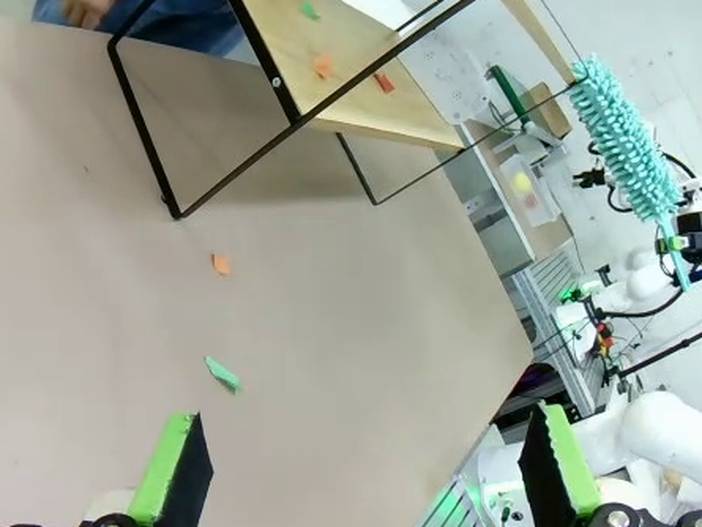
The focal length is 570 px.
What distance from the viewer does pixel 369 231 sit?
79.4 cm

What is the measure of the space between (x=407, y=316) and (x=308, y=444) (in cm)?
30.2

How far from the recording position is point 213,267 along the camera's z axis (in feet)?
1.67

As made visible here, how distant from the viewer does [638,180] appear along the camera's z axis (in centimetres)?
78.7

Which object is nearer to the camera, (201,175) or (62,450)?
(62,450)

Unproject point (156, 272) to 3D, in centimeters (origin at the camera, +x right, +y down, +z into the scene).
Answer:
(-15.9, 0.7, 45.2)

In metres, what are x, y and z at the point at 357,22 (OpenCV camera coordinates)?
(0.011, -0.294, 0.660)

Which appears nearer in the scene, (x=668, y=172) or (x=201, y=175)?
(x=201, y=175)

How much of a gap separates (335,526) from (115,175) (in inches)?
14.35

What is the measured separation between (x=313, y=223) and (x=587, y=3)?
356.2 cm

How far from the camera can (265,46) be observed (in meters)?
0.42

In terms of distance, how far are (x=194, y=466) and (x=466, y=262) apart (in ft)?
3.15

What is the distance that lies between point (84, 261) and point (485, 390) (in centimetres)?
65.4

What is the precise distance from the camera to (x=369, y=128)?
1.713ft

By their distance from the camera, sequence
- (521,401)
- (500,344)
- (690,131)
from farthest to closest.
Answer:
(690,131) → (521,401) → (500,344)

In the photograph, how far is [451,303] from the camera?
90.8 centimetres

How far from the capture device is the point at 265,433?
0.47 meters

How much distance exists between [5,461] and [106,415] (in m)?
0.08

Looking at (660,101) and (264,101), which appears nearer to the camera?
(264,101)

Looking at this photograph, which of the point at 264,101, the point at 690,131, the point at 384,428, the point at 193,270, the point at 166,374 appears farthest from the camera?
the point at 690,131

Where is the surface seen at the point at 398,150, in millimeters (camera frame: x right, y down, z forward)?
(87, -204, 1024)

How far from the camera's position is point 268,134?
0.69 metres

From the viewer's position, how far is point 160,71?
1.880ft
